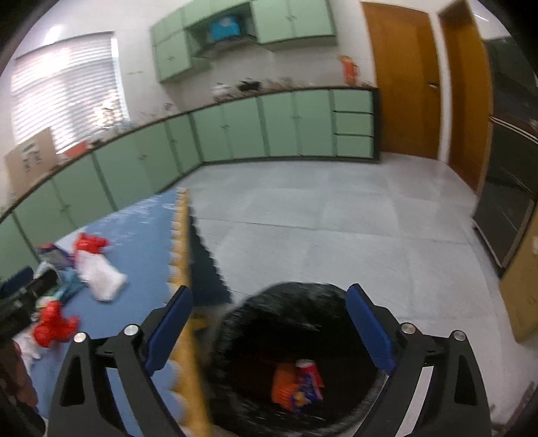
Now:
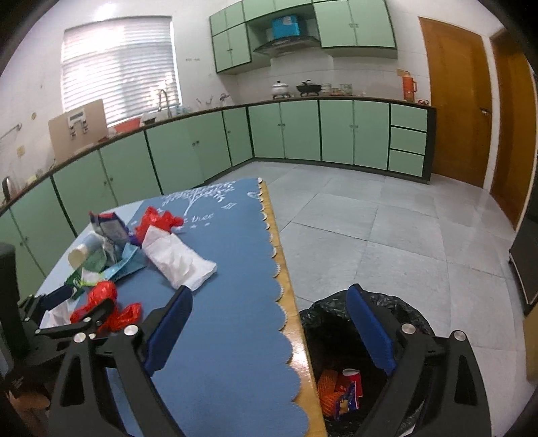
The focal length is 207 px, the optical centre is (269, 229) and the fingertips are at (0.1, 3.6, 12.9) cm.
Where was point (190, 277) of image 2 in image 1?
[108, 289]
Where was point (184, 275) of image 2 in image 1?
[103, 289]
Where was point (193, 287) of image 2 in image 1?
[111, 297]
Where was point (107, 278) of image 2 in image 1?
[57, 299]
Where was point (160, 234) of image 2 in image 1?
[87, 256]
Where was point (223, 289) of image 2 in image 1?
[134, 297]
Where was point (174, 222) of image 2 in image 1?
[101, 243]
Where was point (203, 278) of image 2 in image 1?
[117, 289]
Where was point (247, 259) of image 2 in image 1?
[151, 268]
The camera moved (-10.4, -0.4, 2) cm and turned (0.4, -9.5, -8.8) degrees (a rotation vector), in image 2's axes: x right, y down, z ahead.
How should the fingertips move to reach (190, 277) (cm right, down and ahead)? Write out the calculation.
Match in image 1: (108, 289)
Lens distortion: too large to triangulate
Estimated depth: about 22.6 cm
Right of the camera: about -9.3 cm
Down from the camera: about 5.7 cm
From the fingertips = (right, down, depth) - fingertips = (-9.3, 5.7, 22.6) - (0.1, 3.6, 12.9) = (-9.4, 2.1, 9.7) cm
Would the fingertips close on that exact spot? no
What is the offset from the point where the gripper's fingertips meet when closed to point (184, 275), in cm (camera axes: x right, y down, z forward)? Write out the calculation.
Match in image 1: (103, 289)
Lens distortion: too large to triangulate
Estimated depth: about 22.3 cm
Right of the camera: about -10.0 cm
Down from the camera: about 5.5 cm
From the fingertips = (right, down, depth) - fingertips = (-10.0, 5.5, 22.3) - (0.1, 3.6, 12.9) = (-10.1, 1.9, 9.4) cm
Would the fingertips close on that exact spot? no
